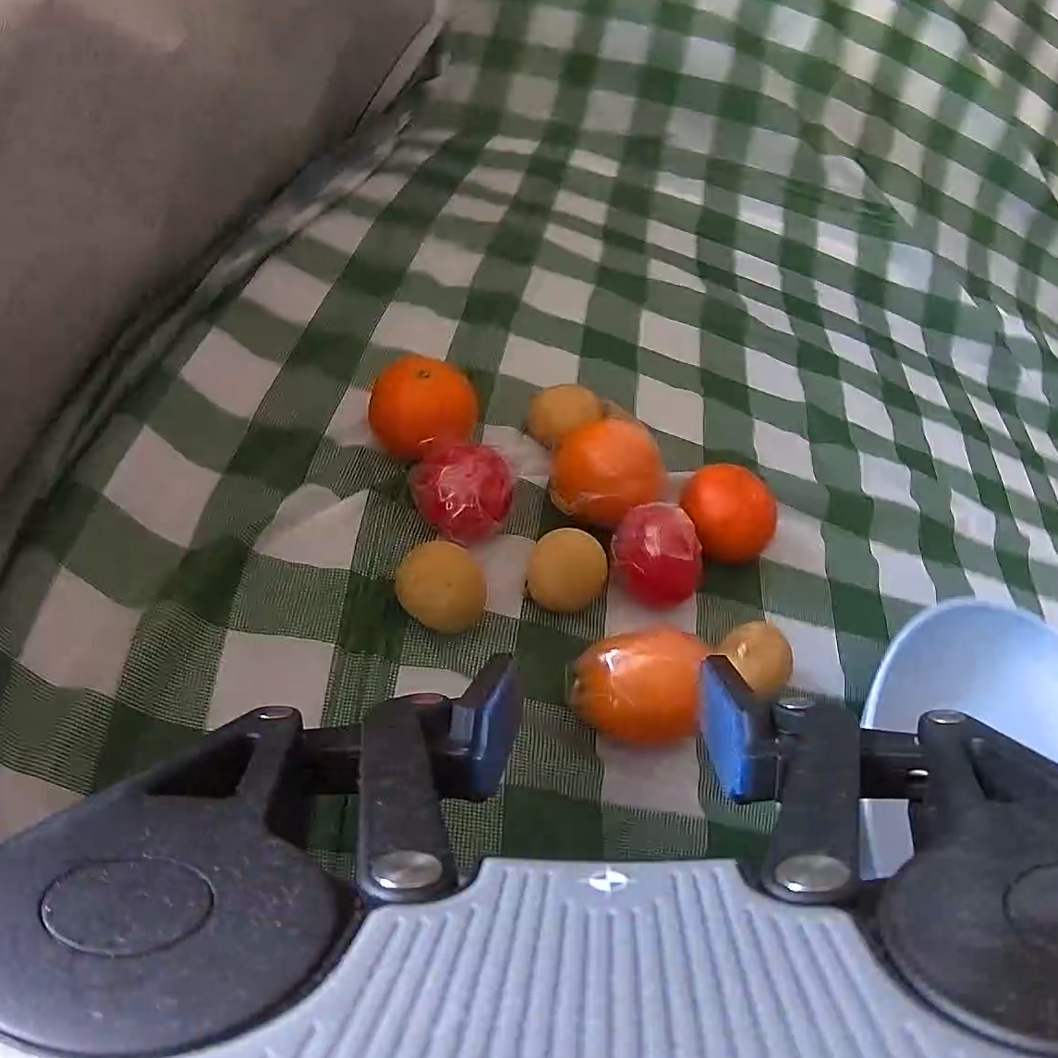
<question>Which side of the photo, top or bottom, should a crop start from so that the orange fruit seen at (424, 403) disappears before the small tan fruit seen at (439, 582)?
A) top
B) bottom</question>
<answer>A</answer>
<question>A scan reads the image's pixels row by row starting from the bottom. Which does it reach first, the orange fruit seen at (424, 403) or the small tan fruit seen at (439, 582)?
A) the orange fruit
B) the small tan fruit</question>
<answer>B</answer>
